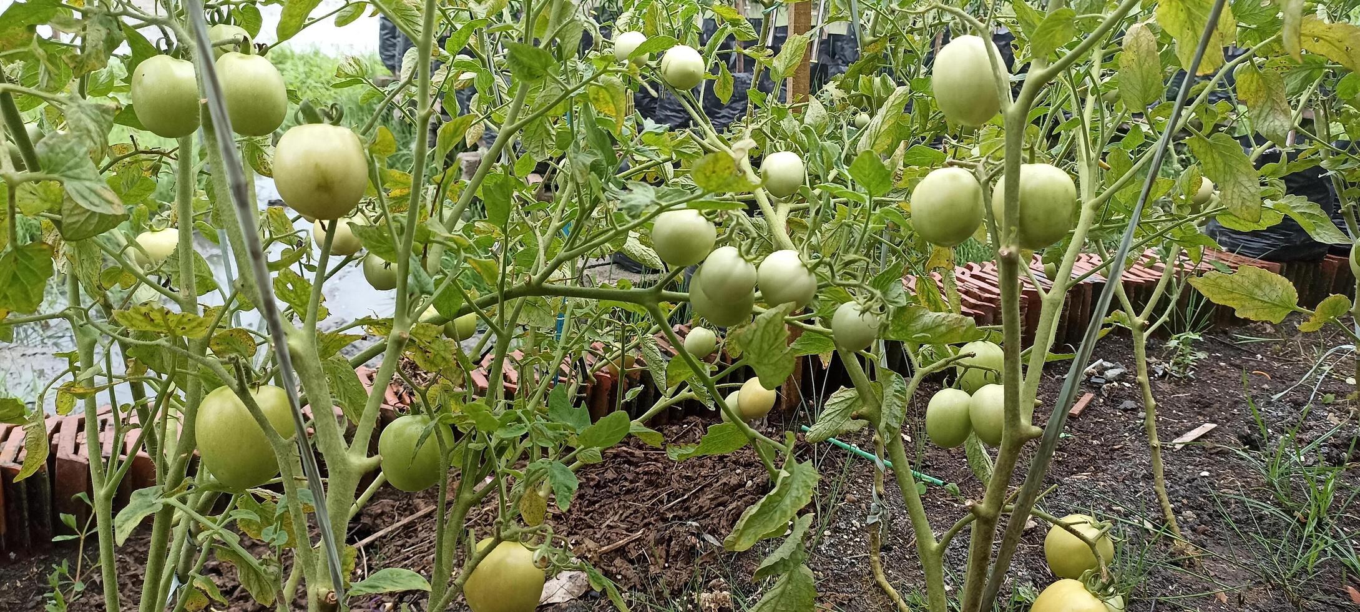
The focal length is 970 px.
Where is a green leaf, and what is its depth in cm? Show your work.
Position in the image: (1250, 293)
Edges: (1190, 280), (1297, 302)
Size in the image = √((1297 - 1190)² + (302 - 280)²) = 109 px
True size ≈ 8.9 cm
Distance = focal length × true size / size in the image = 970 × 8.9 / 109 = 79.2 cm
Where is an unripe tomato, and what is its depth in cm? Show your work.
Position in the image: (241, 435)
Edges: (222, 483), (260, 386)
Size in the image = √((260 - 222)² + (483 - 386)²) = 104 px
True size ≈ 6.2 cm
Distance = focal length × true size / size in the image = 970 × 6.2 / 104 = 57.8 cm
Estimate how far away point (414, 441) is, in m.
0.632
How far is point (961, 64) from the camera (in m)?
0.565
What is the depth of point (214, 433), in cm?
57.6
